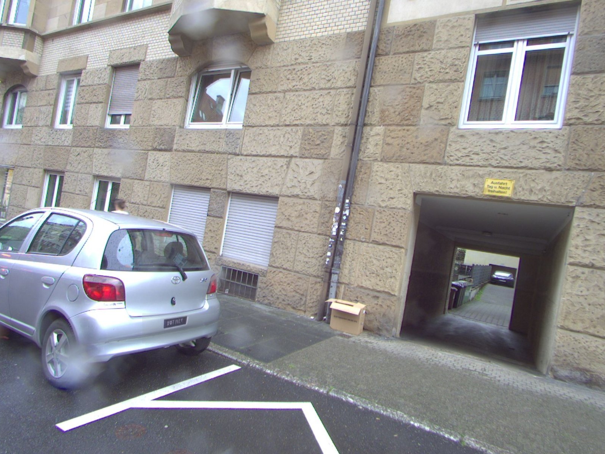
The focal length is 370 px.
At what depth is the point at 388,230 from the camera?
635cm

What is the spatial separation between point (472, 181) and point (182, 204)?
6454mm

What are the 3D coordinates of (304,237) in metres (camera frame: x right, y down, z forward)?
(0.03, 0.19, 7.16)

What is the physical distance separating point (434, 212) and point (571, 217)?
298cm

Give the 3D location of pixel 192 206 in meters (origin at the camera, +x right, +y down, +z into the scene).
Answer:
(-2.64, -0.47, 8.92)

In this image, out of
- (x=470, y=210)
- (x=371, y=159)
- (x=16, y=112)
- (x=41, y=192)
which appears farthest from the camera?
(x=16, y=112)

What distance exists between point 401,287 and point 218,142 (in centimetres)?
510

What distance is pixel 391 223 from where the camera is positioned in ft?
20.8

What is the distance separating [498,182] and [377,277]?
2.33 m

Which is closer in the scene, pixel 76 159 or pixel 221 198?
pixel 221 198

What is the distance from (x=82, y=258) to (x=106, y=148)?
28.6 ft

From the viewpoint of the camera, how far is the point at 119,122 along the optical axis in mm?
11673

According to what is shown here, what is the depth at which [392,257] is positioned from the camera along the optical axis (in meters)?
6.27

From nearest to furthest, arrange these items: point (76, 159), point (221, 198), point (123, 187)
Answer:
1. point (221, 198)
2. point (123, 187)
3. point (76, 159)

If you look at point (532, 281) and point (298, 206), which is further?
point (532, 281)

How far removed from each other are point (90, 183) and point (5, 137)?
20.5 feet

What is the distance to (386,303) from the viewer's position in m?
6.27

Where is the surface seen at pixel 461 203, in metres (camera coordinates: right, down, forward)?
(2.81, -0.40, 6.64)

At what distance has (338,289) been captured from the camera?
6.69 metres

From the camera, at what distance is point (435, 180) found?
610cm

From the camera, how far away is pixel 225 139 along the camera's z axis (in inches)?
332

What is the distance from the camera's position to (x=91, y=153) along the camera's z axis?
1111 cm

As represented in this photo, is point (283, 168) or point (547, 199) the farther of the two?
point (283, 168)
